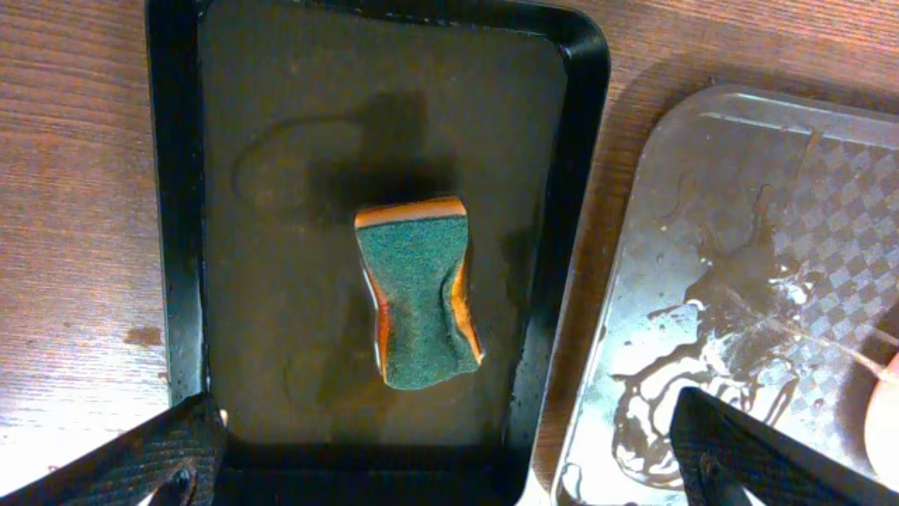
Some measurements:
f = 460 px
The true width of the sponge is 48 mm.
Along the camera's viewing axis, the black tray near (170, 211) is 203 mm out.
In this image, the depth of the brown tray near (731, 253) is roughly 283 mm.
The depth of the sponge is 228 mm.
